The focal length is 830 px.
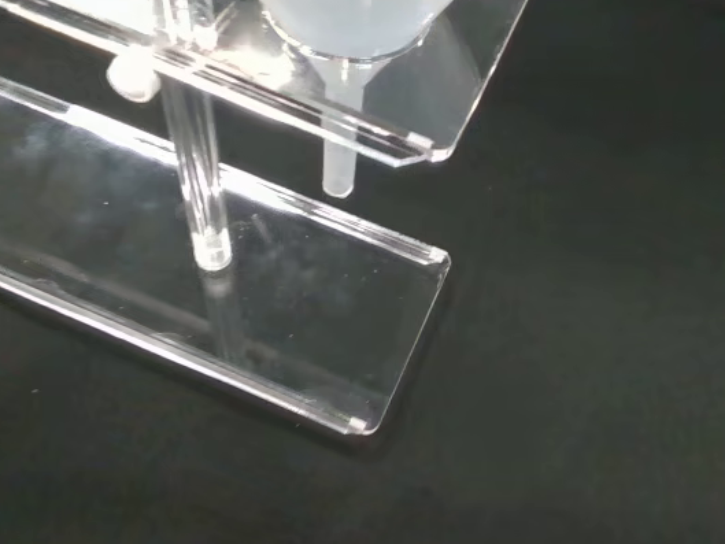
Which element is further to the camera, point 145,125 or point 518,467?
point 145,125

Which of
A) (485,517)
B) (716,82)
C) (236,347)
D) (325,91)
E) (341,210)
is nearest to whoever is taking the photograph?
(325,91)

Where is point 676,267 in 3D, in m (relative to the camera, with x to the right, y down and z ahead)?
(0.148, -0.002, 0.394)

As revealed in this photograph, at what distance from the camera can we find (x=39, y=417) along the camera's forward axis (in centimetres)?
33.8

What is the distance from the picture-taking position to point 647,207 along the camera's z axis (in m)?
0.412

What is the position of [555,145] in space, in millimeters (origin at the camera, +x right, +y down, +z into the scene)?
(99, -65, 428)

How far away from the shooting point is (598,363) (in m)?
0.366

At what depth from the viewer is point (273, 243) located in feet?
1.260

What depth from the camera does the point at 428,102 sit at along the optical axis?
0.206m

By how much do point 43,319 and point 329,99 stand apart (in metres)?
0.208

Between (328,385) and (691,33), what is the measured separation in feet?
0.986

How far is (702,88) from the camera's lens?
0.455m

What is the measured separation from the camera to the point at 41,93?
1.385 ft

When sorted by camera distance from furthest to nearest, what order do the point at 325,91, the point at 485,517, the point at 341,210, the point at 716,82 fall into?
the point at 716,82
the point at 341,210
the point at 485,517
the point at 325,91

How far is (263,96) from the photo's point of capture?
0.211 metres

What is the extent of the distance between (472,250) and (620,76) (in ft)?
0.481

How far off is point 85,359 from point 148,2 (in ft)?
0.592

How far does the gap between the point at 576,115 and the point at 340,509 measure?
24.1cm

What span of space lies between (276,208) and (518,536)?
180mm

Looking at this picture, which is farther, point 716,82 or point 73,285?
point 716,82

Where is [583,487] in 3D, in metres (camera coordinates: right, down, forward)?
(0.089, 0.087, 0.337)

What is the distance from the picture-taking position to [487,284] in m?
0.383

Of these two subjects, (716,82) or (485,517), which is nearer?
(485,517)
